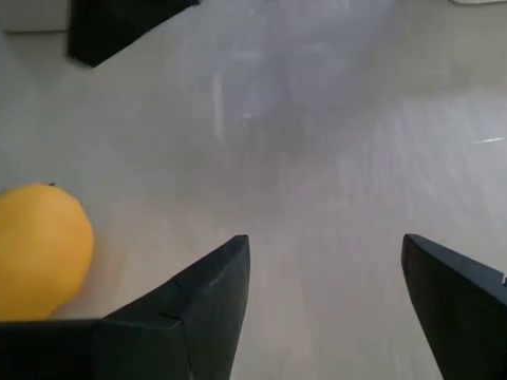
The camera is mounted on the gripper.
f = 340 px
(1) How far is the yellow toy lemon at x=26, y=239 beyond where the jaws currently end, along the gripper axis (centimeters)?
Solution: Roughly 5.3 centimeters ahead of the tips.
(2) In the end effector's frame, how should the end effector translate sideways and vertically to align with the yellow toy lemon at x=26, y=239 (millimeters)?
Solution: The gripper should go 146 millimeters to the left and 26 millimeters down.
